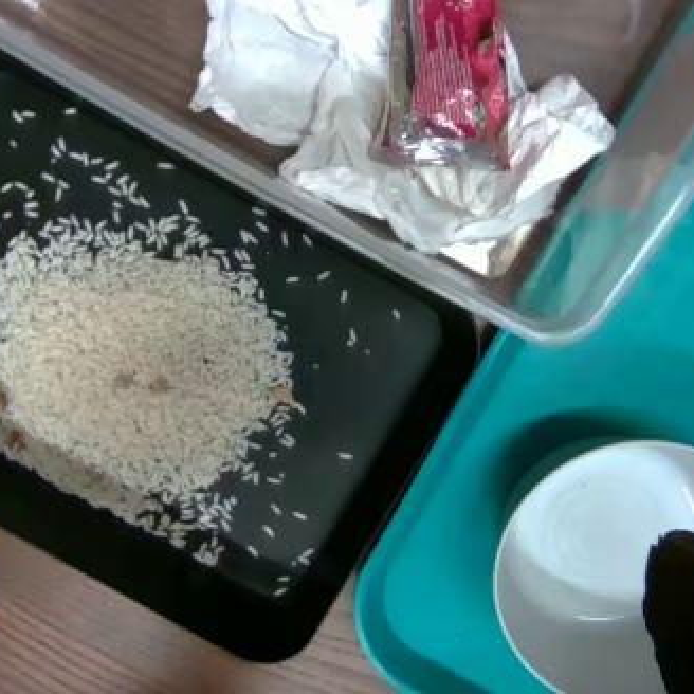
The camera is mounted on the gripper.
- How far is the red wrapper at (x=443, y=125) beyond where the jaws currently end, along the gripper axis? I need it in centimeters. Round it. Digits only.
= 19
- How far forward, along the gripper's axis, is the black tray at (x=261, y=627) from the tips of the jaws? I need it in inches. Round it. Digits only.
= 6
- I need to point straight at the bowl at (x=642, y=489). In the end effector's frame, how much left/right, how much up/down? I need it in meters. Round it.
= 0.15 right and 0.14 down
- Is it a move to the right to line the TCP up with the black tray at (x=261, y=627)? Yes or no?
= no
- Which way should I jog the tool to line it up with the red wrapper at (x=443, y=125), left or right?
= right
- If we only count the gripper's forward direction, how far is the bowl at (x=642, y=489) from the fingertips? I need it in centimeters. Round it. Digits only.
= 18
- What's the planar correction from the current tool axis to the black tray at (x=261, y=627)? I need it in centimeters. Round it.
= 3 left and 20 down
